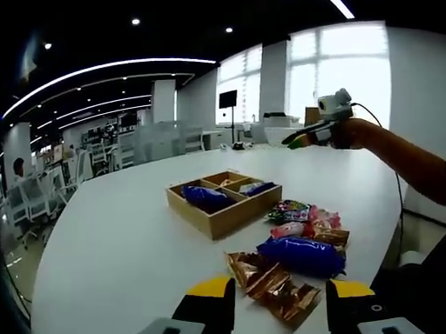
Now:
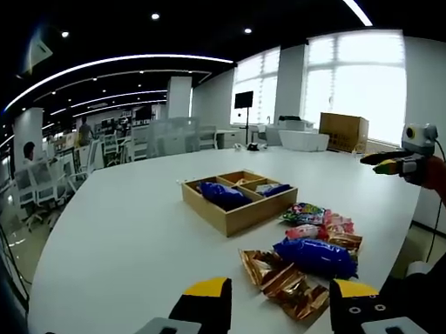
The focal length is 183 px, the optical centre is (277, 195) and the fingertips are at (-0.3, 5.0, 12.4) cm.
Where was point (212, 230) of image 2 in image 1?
[198, 235]
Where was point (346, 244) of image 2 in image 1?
[333, 240]
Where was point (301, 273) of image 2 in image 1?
[286, 273]
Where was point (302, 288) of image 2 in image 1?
[288, 288]
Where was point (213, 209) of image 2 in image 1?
[197, 213]
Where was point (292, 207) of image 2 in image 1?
[277, 205]
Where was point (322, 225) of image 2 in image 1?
[308, 222]
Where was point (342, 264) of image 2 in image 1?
[329, 261]
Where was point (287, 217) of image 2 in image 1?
[273, 216]
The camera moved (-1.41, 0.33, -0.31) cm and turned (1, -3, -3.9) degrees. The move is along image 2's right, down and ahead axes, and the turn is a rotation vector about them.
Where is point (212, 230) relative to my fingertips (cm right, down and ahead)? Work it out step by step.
In image 1: (198, 235)
Lens distortion: small
With the camera's turn undone = (198, 235) rotated by (-1, 3, 3.9) degrees = (206, 232)
Disparity in x = 206 - 212 = -6 px, too small to triangulate
Depth by eye ≈ 31.5 cm
Right of the camera ≈ -12.0 cm
Down from the camera ≈ 6.5 cm
From the fingertips = (right, down, depth) - fingertips = (-12.0, 6.5, 31.5) - (-0.3, 5.0, 12.4) = (-11.7, 1.5, 19.1) cm
Between the fingers? no
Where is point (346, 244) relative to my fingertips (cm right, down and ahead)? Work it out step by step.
In image 1: (333, 240)
Lens distortion: small
With the camera's turn undone = (333, 240) rotated by (-1, 3, 3.9) degrees = (341, 248)
Disparity in x = 341 - 346 = -5 px, too small to triangulate
Depth by eye ≈ 28.1 cm
Right of the camera ≈ 11.3 cm
Down from the camera ≈ 8.2 cm
From the fingertips = (right, down, depth) - fingertips = (11.3, 8.2, 28.1) - (-0.3, 5.0, 12.4) = (11.6, 3.2, 15.7) cm
Between the fingers? no
